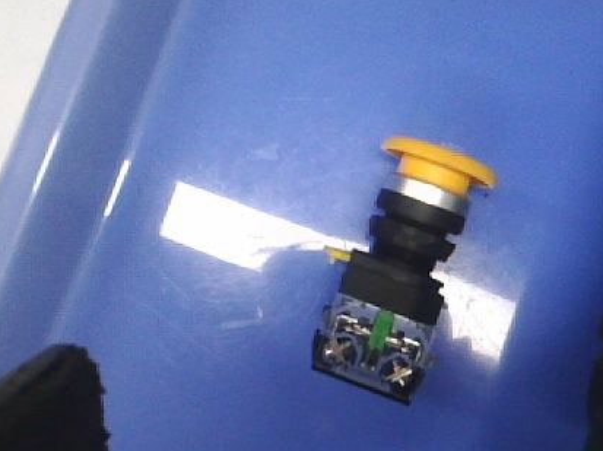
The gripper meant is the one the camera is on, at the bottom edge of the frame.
what's the in-plane offset to the blue tray at (243, 50) from the tool tip's line
Options: 1.3 in right, then 1.6 in up | 1.3 in left, then 1.6 in up | 1.3 in right, then 1.6 in down | 1.3 in left, then 1.6 in down
Answer:
1.3 in left, then 1.6 in up
Does the TCP fall short of the blue tray at (243, 50) after 3 in along its heading?
Options: No | Yes
Answer:
Yes
If the jaws kept going straight ahead, would they pass within 0.4 in of the button at (405, 263)?
Options: Yes | No
Answer:
No
Forward distance along the gripper's pointing direction, fingertips to the button at (405, 263)?
Options: 6.8 in | 4.0 in
Answer:
4.0 in
